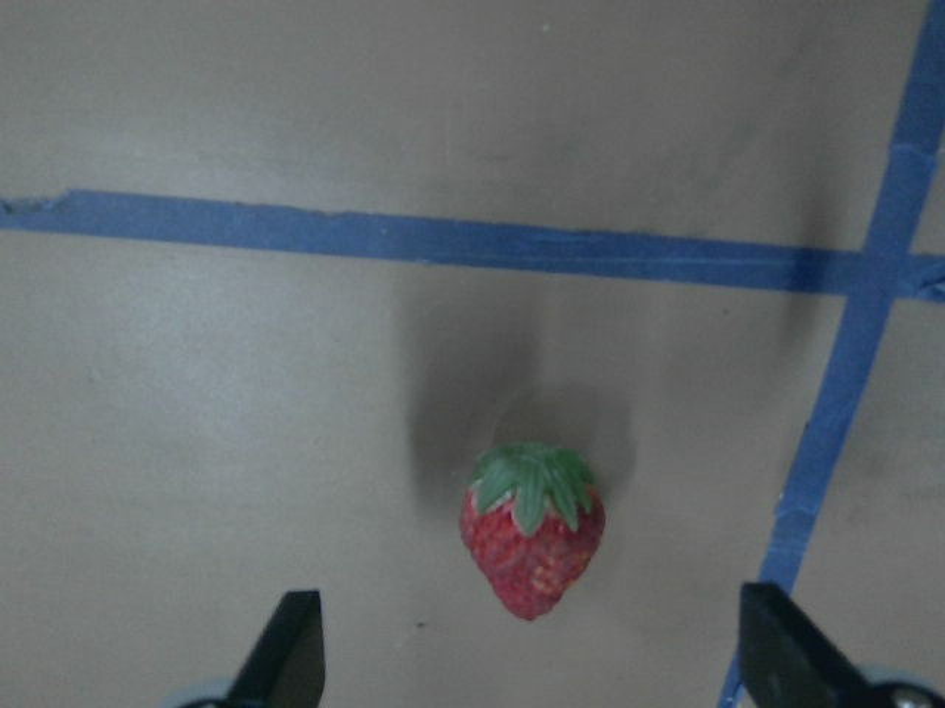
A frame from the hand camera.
[INFO] distance from camera to the strawberry: 5.6 inches
[INFO] sideways and up-down TCP shift to the strawberry: 0.0 inches to the right and 1.1 inches up
